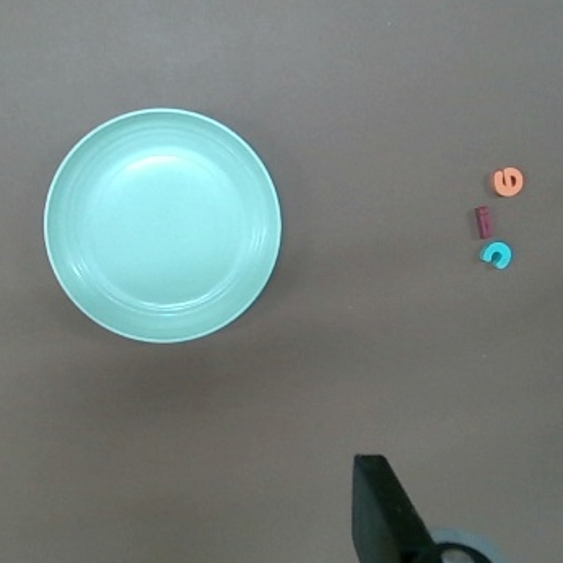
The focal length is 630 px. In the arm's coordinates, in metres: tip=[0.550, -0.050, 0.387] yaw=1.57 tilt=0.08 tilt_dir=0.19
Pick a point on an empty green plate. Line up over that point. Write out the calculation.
Empty green plate: at (161, 226)
Going straight down, the gripper lands at: (190, 228)
Error right in the picture ≈ -0.025 m
Error up in the picture ≈ 0.002 m
Picture right, in the arm's axes = (cos(yaw), sin(yaw)) = (cos(1.57), sin(1.57)) = (0.001, 1.000)
Picture up, in the arm's axes = (-sin(yaw), cos(yaw)) = (-1.000, 0.001)
Move = error right × picture right + error up × picture up = -0.025 × (0.001, 1.000) + 0.002 × (-1.000, 0.001) = (-0.002, -0.025) m
Goal = tip + move = (0.550, -0.050) + (-0.002, -0.025) = (0.548, -0.075) m
Length of the move = √((-0.002)² + (-0.025)²) = 0.025 m
Lined up already (within 0.02 m)? 0.025 ≥ 0.02, so no
